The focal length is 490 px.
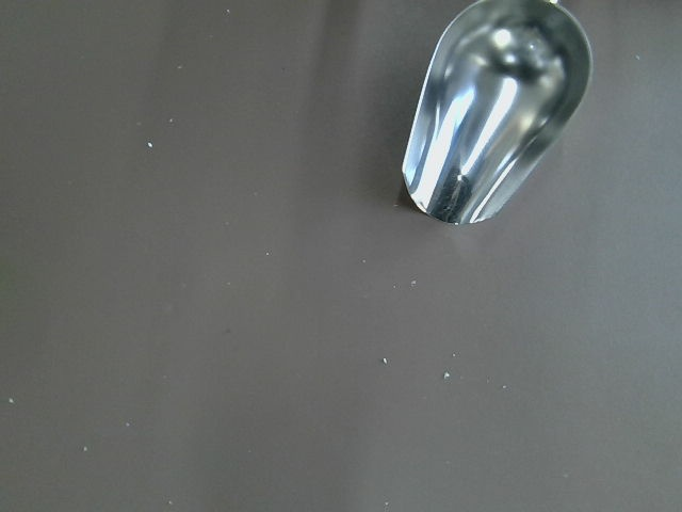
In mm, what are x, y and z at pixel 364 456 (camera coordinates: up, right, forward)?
(-128, 14, 314)

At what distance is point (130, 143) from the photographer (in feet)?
1.179

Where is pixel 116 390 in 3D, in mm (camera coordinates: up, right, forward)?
(-91, -151, 330)

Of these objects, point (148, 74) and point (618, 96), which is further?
point (148, 74)

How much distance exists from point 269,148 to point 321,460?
0.214 metres

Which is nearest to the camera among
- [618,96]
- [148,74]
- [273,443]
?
[273,443]

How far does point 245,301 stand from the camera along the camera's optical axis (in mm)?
335

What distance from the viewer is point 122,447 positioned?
323 millimetres

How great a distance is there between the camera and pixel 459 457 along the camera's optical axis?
0.310 m

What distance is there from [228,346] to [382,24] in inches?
10.11

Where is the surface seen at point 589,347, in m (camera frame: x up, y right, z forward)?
(-0.060, 0.159, 0.317)

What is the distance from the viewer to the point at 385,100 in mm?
354

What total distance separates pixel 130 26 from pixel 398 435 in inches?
14.02

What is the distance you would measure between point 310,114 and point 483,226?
0.145 meters

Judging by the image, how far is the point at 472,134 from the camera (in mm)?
323

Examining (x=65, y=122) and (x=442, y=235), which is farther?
(x=65, y=122)

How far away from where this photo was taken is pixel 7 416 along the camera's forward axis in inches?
13.02

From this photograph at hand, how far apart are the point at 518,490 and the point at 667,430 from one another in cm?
10.0

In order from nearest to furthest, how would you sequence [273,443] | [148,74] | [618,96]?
[273,443]
[618,96]
[148,74]

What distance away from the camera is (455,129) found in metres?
0.324

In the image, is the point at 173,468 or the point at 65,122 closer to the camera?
the point at 173,468

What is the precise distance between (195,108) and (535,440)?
32.4 centimetres

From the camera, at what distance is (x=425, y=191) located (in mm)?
328
